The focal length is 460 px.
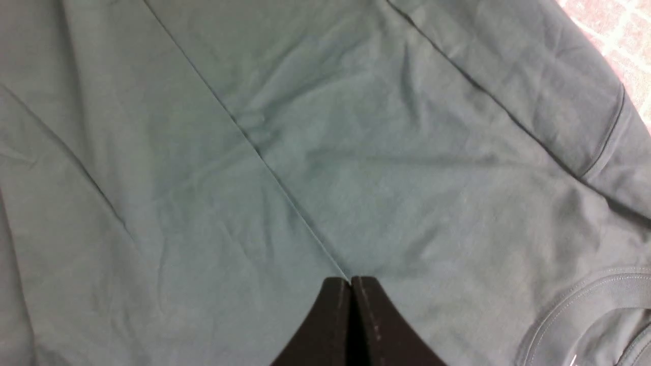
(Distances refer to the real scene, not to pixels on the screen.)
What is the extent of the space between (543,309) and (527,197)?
0.080 metres

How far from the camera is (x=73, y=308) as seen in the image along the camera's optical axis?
29.7 centimetres

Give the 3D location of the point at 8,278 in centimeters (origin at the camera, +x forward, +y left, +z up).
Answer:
(30.2, 21.4, -5.7)

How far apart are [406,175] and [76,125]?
0.778ft

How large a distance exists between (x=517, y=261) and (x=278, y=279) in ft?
0.558

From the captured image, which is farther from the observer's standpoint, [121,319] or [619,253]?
[619,253]

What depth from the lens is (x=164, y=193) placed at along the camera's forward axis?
12.61 inches

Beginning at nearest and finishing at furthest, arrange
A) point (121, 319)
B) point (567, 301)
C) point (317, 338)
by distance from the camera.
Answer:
point (317, 338) < point (121, 319) < point (567, 301)

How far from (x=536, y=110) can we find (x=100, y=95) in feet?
1.061

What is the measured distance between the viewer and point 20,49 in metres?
0.334

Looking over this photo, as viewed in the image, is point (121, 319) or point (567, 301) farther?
point (567, 301)

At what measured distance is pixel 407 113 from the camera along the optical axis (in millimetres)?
348

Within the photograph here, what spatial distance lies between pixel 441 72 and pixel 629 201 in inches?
6.69

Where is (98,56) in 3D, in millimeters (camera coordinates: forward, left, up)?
(337, 172, 98)

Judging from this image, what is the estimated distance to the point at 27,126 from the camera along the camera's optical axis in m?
0.324

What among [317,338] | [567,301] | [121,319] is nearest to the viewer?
[317,338]

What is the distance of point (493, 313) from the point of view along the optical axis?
0.323 m

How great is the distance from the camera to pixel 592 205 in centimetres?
34.4

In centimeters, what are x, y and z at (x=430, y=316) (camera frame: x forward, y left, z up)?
(31.8, -6.5, -8.7)

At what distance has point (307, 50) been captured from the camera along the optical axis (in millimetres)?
350

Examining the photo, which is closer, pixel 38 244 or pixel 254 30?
pixel 38 244

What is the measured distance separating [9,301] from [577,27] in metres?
0.460

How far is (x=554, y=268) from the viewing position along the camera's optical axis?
0.332 m
